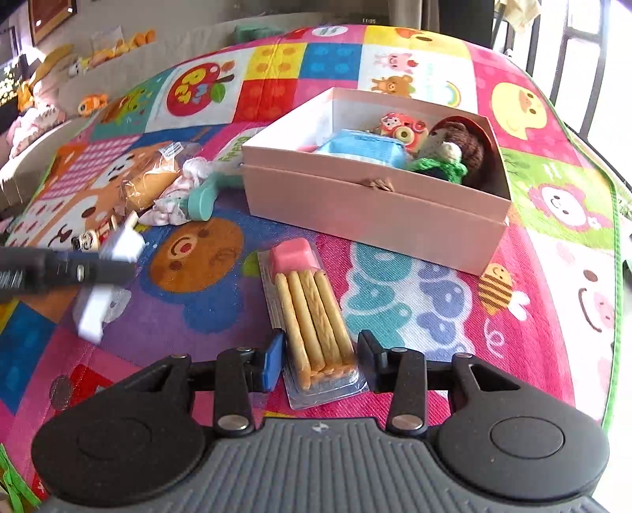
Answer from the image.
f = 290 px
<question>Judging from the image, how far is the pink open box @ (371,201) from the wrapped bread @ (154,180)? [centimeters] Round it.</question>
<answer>20</answer>
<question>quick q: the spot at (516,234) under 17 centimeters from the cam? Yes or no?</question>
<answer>No.</answer>
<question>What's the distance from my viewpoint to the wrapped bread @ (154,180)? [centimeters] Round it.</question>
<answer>24</answer>
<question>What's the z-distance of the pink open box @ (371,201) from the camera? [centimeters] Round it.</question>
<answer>19</answer>
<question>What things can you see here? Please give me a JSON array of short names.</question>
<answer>["pink box", "pack of tan sticks", "colourful play mat", "plastic-wrapped brown item", "teal object", "doll with brown hair", "light blue packet", "sofa", "black gripper"]</answer>
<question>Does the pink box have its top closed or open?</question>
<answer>Open at the top</answer>
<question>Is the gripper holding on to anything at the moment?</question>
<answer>It doesn't appear to be gripping anything, though a clear pack of sticks lies just beyond its open fingers.</answer>
